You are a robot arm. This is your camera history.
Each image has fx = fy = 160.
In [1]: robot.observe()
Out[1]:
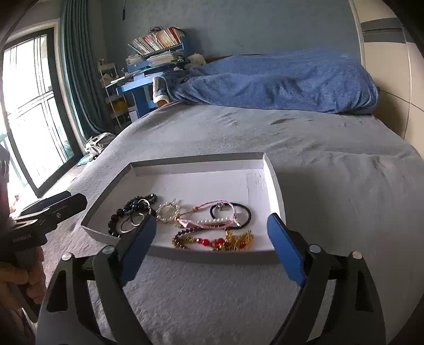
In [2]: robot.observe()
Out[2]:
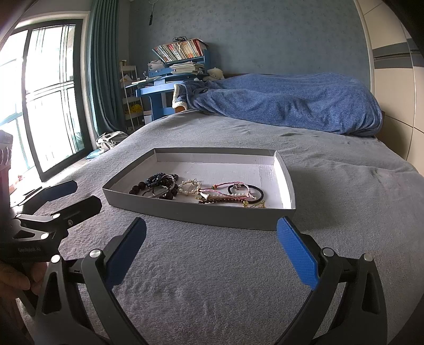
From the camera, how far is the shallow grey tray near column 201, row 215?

around 19.7cm

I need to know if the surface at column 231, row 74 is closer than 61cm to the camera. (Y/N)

N

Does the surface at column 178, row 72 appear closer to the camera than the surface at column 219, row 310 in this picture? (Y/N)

N

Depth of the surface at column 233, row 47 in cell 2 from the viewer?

around 135.1cm

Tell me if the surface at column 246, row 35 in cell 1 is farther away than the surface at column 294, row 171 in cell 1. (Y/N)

Y

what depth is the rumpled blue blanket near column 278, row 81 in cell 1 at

around 71.6cm

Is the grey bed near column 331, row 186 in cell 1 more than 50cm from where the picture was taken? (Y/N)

N

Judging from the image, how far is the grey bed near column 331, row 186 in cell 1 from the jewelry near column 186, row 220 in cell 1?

around 25.4cm

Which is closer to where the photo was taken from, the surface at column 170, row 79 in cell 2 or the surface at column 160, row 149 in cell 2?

the surface at column 160, row 149 in cell 2

